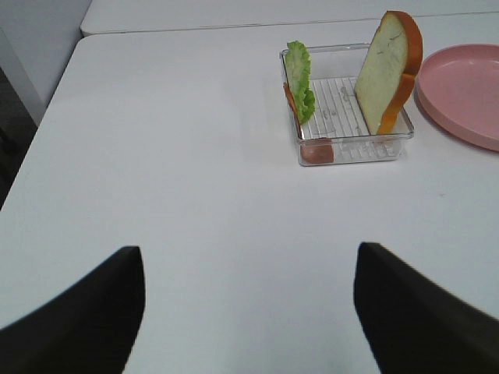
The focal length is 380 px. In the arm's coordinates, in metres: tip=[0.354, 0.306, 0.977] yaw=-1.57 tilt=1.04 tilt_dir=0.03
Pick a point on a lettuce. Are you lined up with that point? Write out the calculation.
Lettuce: pixel (300, 78)
Going straight down, the gripper lands: below the image
Error right in the image ≈ 0.060 m
Error up in the image ≈ 0.341 m
Image right, in the arm's axes = (cos(yaw), sin(yaw)) = (cos(-1.57), sin(-1.57)) = (0.001, -1.000)
Image up, in the arm's axes = (-sin(yaw), cos(yaw)) = (1.000, 0.001)
Move = error right × image right + error up × image up = 0.060 × (0.001, -1.000) + 0.341 × (1.000, 0.001) = (0.341, -0.060) m
Goal = tip + move = (0.354, 0.306) + (0.341, -0.060) = (0.695, 0.246) m
Length of the move = √(0.341² + (-0.060)²) = 0.346 m
Lined up (within 0.02 m)? 0.346 ≥ 0.02, so no
